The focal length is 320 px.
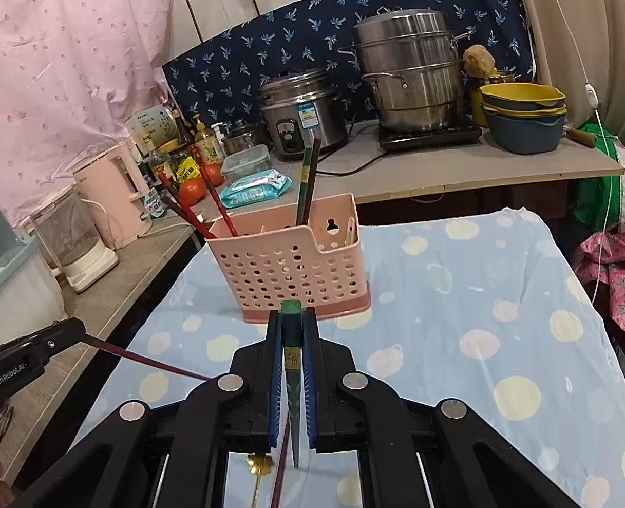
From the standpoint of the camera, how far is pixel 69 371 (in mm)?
370

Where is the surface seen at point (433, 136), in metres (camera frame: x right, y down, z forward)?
(0.312, -0.295, 0.731)

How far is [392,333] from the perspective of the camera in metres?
0.37

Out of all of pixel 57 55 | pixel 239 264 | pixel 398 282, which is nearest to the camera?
pixel 239 264

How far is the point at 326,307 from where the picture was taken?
42.0cm

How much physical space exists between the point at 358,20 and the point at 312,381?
3.812ft

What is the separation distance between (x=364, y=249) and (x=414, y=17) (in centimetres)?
56.7

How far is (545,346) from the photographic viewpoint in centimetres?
27.9

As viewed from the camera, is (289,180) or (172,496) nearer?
(172,496)

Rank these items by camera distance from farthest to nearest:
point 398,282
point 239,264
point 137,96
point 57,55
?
point 137,96 > point 57,55 > point 398,282 > point 239,264

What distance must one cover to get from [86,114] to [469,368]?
1163mm

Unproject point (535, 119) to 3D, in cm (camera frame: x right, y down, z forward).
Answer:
(50.3, -28.9, 53.1)

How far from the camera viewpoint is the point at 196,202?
2.969 ft

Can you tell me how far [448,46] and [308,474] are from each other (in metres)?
0.88

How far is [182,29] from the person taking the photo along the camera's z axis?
105.9 cm

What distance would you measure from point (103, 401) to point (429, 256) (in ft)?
1.81

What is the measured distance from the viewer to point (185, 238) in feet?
2.26

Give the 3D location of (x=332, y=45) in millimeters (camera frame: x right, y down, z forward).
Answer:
(79, -731, 948)

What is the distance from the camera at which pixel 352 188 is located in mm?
694

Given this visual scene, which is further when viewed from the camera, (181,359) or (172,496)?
(181,359)

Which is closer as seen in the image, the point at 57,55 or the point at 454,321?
the point at 454,321

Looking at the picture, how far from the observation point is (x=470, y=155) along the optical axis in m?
0.68

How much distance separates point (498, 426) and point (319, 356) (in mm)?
266
